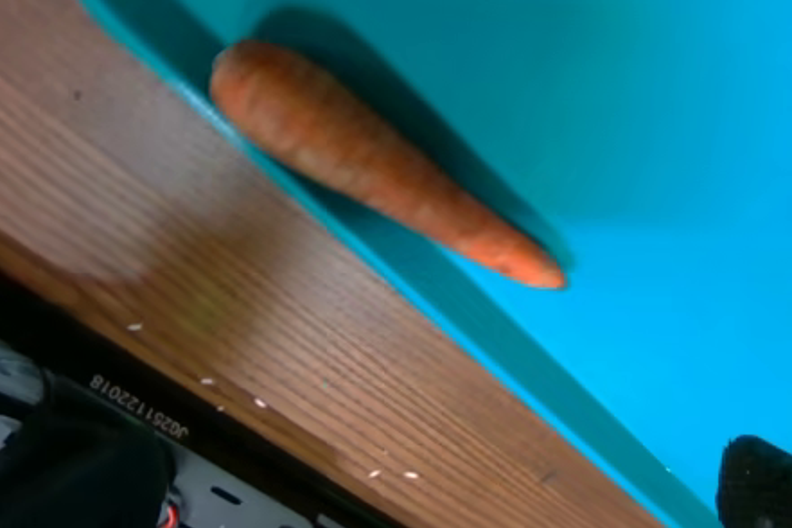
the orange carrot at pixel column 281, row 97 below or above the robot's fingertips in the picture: Above.
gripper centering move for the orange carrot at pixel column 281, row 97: Left: 4.3 cm / up: 4.1 cm.
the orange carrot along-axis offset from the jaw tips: 8.9 cm.
